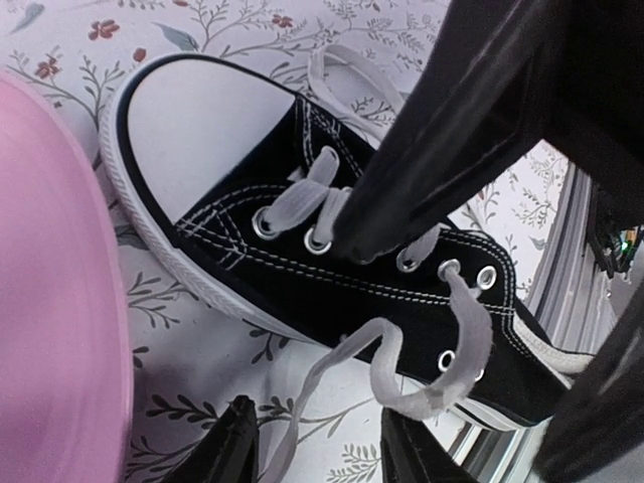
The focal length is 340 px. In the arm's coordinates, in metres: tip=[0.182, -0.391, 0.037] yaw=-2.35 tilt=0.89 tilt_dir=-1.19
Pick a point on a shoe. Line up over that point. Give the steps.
Shoe: pixel (233, 173)
Spot straight below the gripper: (283, 398)
Offset right in the picture: about -0.032 m
Offset up in the picture: about 0.067 m
Picture right, in the arm's axes = (cos(yaw), sin(yaw)) = (cos(-2.35), sin(-2.35)) = (-0.703, -0.711)
Picture up, in the arm's axes = (-sin(yaw), cos(yaw)) = (0.711, -0.703)
Move = offset right * picture right + offset up * picture up = -0.032 * (-0.703, -0.711) + 0.067 * (0.711, -0.703) = (0.070, -0.024) m
New position = tip + move = (0.182, -0.391) + (0.070, -0.024) = (0.252, -0.415) m
Length of the move = sqrt(0.070^2 + (-0.024)^2) = 0.074 m
Lined up before moving (within 0.02 m)? 0.074 >= 0.02, so no
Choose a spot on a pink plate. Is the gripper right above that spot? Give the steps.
Pink plate: pixel (65, 356)
Spot straight below the gripper: (283, 398)
Offset right in the picture: about -0.079 m
Offset up in the picture: about 0.009 m
Picture right, in the arm's axes = (cos(yaw), sin(yaw)) = (cos(-2.35), sin(-2.35)) = (-0.703, -0.711)
Picture up, in the arm's axes = (-sin(yaw), cos(yaw)) = (0.711, -0.703)
Move = offset right * picture right + offset up * picture up = -0.079 * (-0.703, -0.711) + 0.009 * (0.711, -0.703) = (0.062, 0.050) m
New position = tip + move = (0.182, -0.391) + (0.062, 0.050) = (0.244, -0.341) m
Length of the move = sqrt(0.062^2 + 0.050^2) = 0.080 m
Lined up (within 0.02 m)? 0.080 >= 0.02, so no
